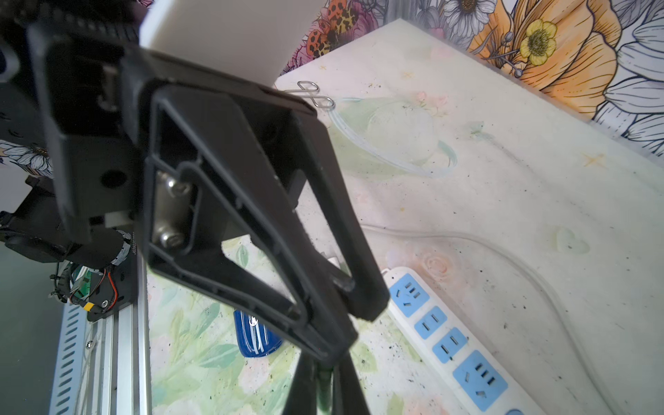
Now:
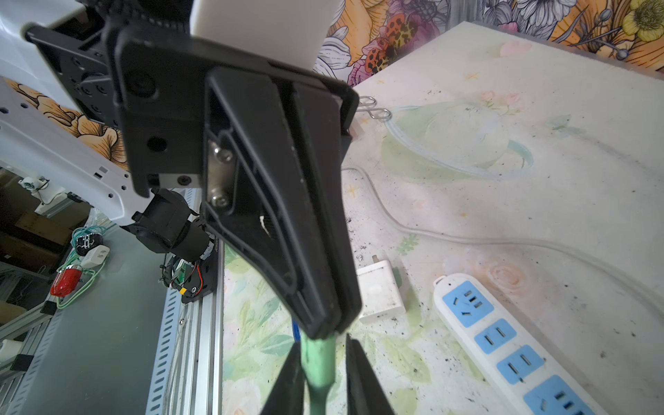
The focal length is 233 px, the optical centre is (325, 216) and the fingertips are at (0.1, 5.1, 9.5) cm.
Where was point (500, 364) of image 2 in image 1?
[435, 347]
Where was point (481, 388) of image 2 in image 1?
[419, 368]
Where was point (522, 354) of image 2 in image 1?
[451, 336]
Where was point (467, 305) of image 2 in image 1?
[408, 296]
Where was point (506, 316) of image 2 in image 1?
[439, 303]
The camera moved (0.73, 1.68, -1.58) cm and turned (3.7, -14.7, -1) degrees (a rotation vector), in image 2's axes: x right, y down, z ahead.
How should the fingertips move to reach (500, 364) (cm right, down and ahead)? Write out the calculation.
In image 1: (435, 347)
Lens distortion: small
Without the rotation = (435, 347) rotated by (-3.7, 14.7, 1) degrees = (525, 397)
Parallax in y = 397 - 364 = 33 px
Pixels from centre = 397 - 216 = 181 px
Depth = (focal length * move down - pixels from centre * move ahead) / parallax = (233 * 1.68 - 181 * (-1.58)) / 33 = (391.44 - (-285.98)) / 33 = 677.42 / 33 = 20.5 cm
Right of the camera ~ 15.4 cm
Down from the camera ~ 12.1 cm
Offset = (right, down, depth) - fingertips = (15.4, 12.1, 20.5) - (0.1, 5.1, 9.5) = (15.3, 7.0, 11.0) cm
Would the fingertips close on that exact spot? no
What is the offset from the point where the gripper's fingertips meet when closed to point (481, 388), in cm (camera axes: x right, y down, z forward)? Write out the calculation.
In image 1: (419, 368)
Lens distortion: small
Without the rotation = (419, 368) rotated by (-3.7, 14.7, 1) degrees = (502, 420)
Parallax in y = 420 - 388 = 32 px
Pixels from centre = 420 - 216 = 204 px
Depth = (focal length * move down - pixels from centre * move ahead) / parallax = (233 * 1.68 - 204 * (-1.58)) / 32 = (391.44 - (-322.32)) / 32 = 713.76 / 32 = 22.3 cm
Right of the camera ~ 15.0 cm
Down from the camera ~ 15.4 cm
Offset = (right, down, depth) - fingertips = (15.0, 15.4, 22.3) - (0.1, 5.1, 9.5) = (14.9, 10.3, 12.8) cm
Would the fingertips close on that exact spot? no
